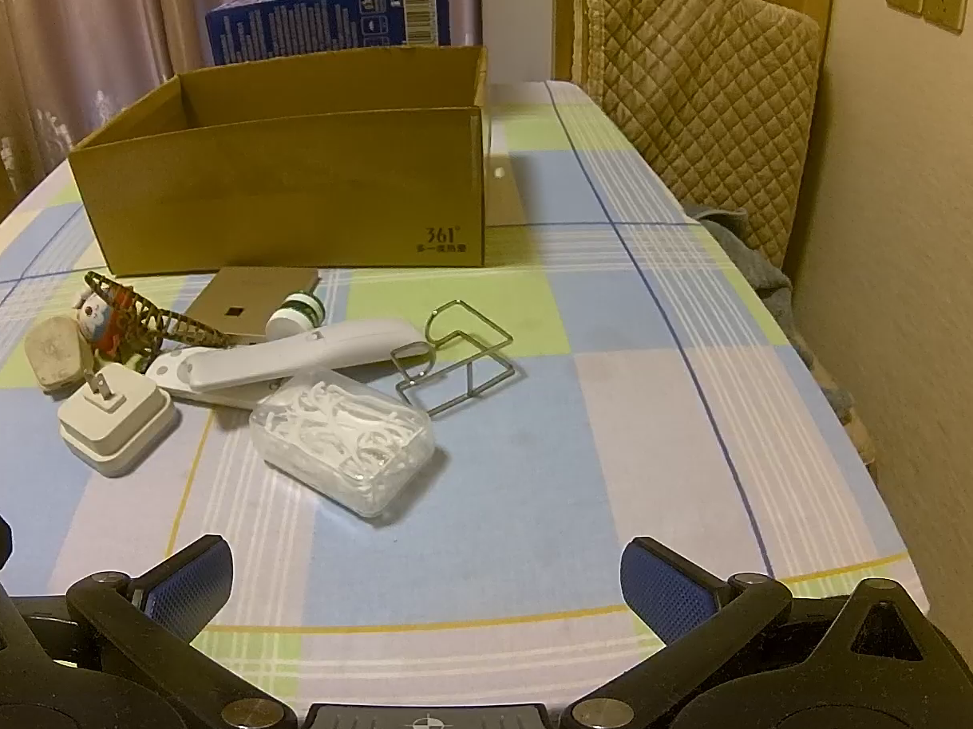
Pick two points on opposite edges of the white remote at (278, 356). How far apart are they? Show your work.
True size ≈ 14.1 cm
Opposite edges: (189, 374), (418, 330)
Apparent size = √((418 - 189)² + (374 - 330)²) = 233 px
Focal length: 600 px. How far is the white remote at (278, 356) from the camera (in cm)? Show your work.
Distance from the camera = focal length · true size / apparent size = 600 · 14.1 / 233 = 36.3 cm
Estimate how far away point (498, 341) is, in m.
0.39
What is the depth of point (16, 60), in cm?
131.6
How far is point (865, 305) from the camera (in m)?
0.79
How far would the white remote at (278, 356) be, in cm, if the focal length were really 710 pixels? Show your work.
Distance from the camera = focal length · true size / apparent size = 710 · 14.1 / 233 = 43.0 cm
